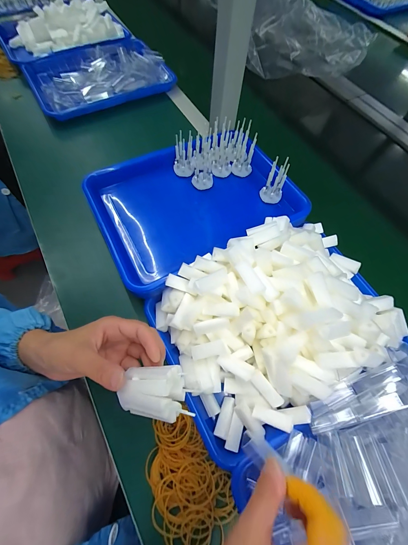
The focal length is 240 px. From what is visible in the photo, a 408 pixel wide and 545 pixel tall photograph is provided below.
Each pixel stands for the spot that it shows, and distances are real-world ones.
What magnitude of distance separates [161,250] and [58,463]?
40.7 cm

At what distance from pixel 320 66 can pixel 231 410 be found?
92.2cm

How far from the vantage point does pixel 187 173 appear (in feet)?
1.513

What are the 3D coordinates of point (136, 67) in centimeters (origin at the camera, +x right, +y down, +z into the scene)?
(-17.4, -52.5, 61.1)

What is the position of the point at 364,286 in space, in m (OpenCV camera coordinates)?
(0.260, 0.023, 0.384)

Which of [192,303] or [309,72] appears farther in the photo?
[309,72]

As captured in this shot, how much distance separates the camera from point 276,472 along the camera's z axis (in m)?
0.191

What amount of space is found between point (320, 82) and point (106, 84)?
0.639 metres

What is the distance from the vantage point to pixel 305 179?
130.9 cm

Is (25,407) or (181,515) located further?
(181,515)

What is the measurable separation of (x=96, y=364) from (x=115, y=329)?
4.3cm

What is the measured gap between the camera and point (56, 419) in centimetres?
27.7

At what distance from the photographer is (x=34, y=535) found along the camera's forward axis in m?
0.197

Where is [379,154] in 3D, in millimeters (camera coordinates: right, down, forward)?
(833, -560, 1130)

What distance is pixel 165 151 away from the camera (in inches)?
17.60

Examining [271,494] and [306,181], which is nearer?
[271,494]

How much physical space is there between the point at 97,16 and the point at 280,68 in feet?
1.898

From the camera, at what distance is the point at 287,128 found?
1017 mm

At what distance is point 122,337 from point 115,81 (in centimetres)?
64.3

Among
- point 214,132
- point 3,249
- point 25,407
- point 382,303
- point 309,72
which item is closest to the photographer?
point 25,407

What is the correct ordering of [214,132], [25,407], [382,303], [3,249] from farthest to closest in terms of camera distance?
[3,249] → [214,132] → [382,303] → [25,407]

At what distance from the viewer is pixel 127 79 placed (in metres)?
0.584

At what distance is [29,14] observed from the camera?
29.11 inches
